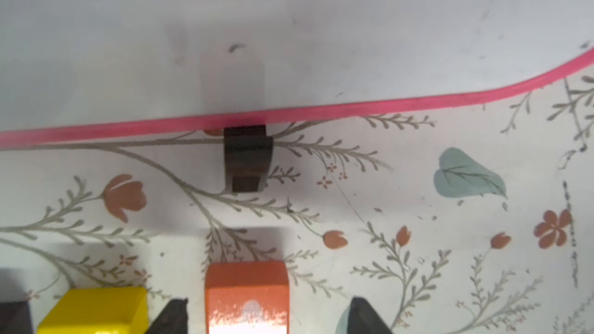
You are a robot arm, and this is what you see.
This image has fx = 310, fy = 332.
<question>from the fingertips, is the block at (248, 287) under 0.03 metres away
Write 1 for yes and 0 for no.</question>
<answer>1</answer>
